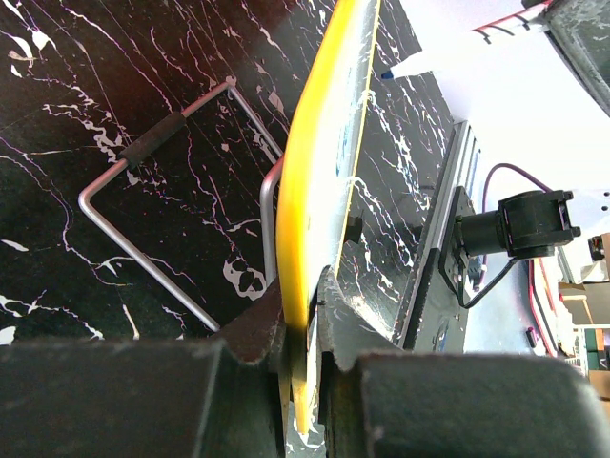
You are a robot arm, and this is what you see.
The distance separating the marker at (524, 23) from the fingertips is 0.13 m.
